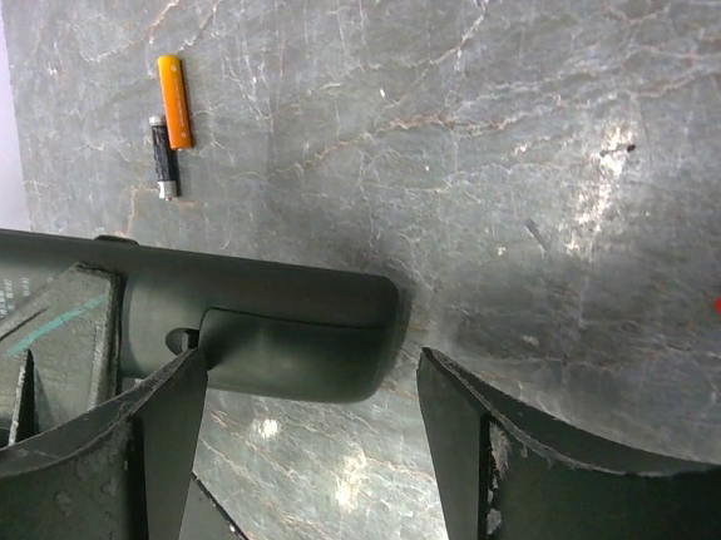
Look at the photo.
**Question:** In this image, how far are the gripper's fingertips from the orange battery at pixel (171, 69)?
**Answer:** Roughly 167 millimetres.

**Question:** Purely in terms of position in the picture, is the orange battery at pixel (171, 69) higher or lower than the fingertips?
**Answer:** Higher.

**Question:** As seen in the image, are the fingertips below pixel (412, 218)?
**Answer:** Yes.

